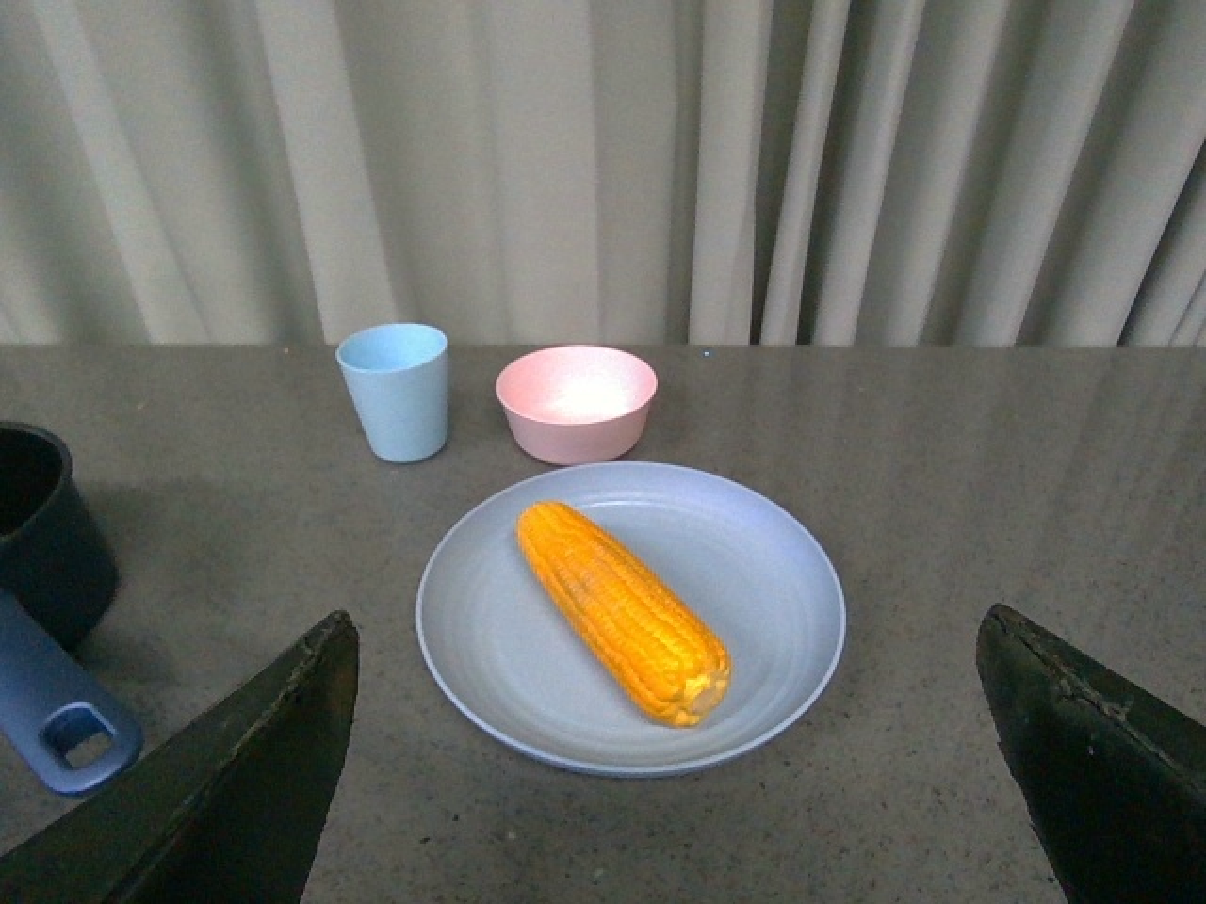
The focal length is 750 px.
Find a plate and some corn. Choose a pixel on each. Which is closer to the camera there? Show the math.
Plate: pixel (743, 564), depth ≈ 45.2 cm
Corn: pixel (643, 631), depth ≈ 35.4 cm
Compare the depths: 35.4 < 45.2
Closer to the camera: corn
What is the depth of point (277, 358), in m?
0.711
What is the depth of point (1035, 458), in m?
0.565
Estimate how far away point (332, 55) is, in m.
0.582
